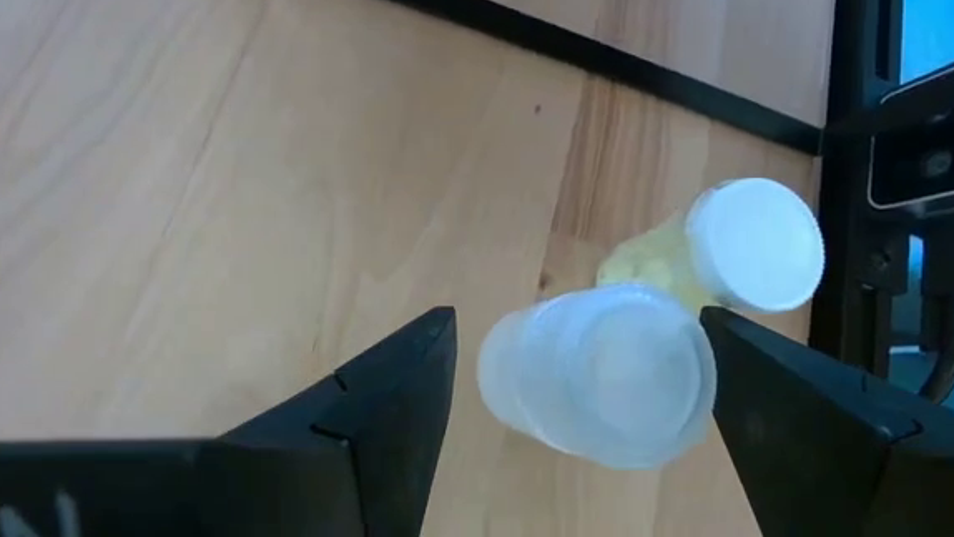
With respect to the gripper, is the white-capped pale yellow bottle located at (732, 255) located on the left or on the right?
right
